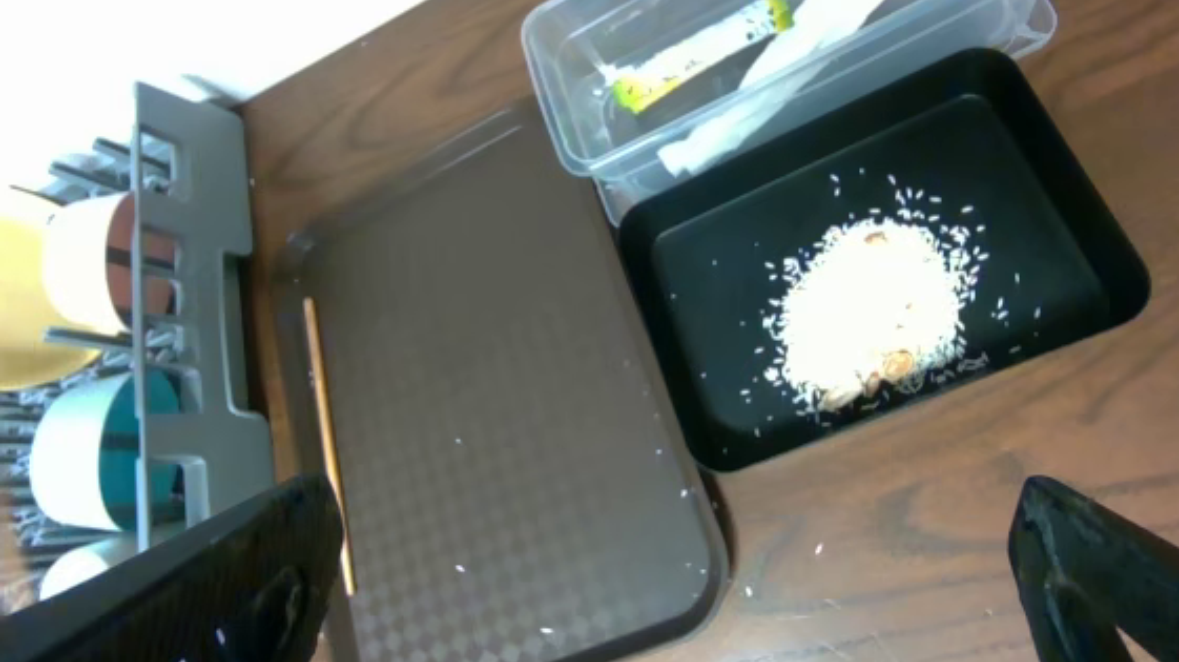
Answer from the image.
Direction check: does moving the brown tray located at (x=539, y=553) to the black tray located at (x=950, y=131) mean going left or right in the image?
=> right
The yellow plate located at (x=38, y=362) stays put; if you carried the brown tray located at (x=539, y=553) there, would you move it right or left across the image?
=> left
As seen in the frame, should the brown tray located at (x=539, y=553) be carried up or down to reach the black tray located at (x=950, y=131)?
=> up
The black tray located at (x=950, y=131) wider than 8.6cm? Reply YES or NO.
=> YES
